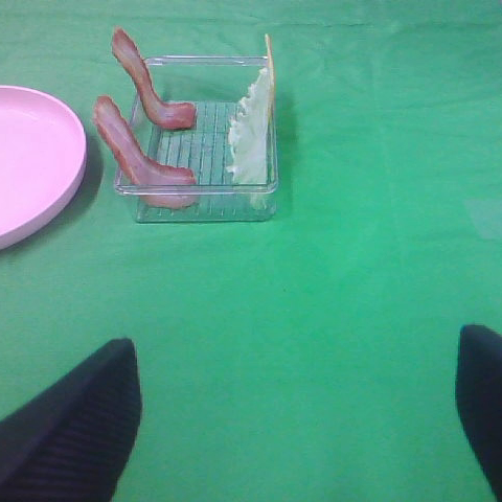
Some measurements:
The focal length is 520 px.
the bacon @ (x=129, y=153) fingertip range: 0.362 meters
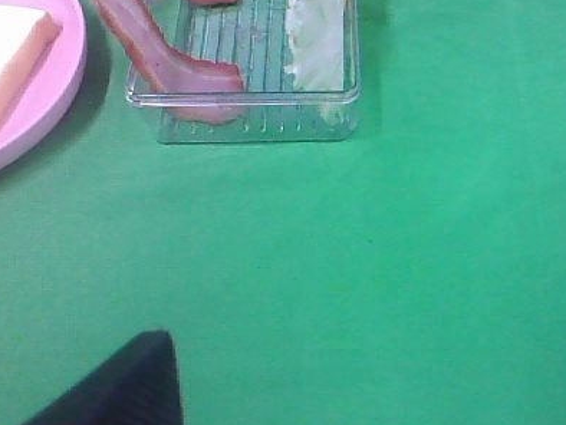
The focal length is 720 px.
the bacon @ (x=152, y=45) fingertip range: 0.353 meters
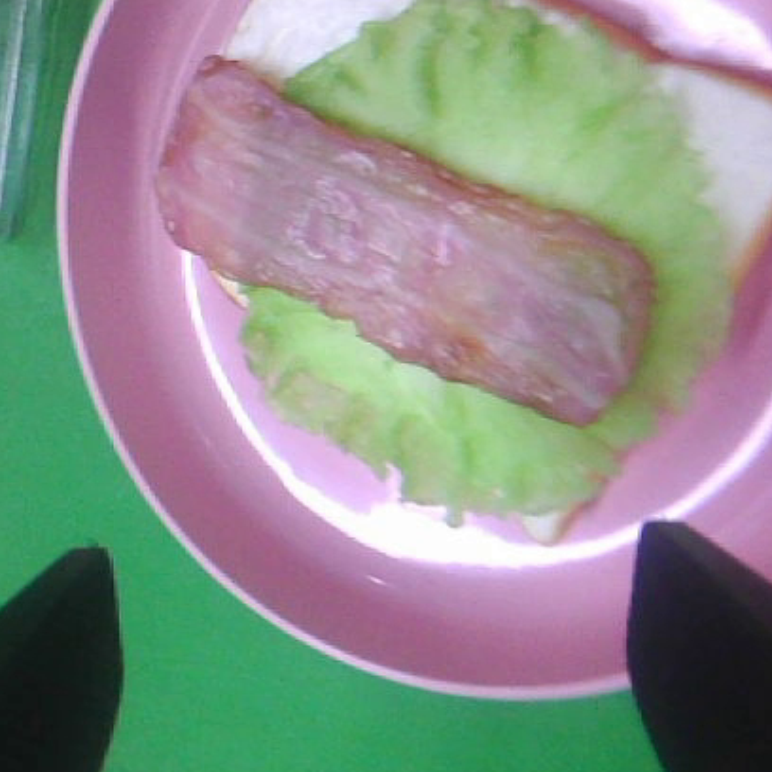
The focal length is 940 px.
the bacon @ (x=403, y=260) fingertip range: 0.107 meters
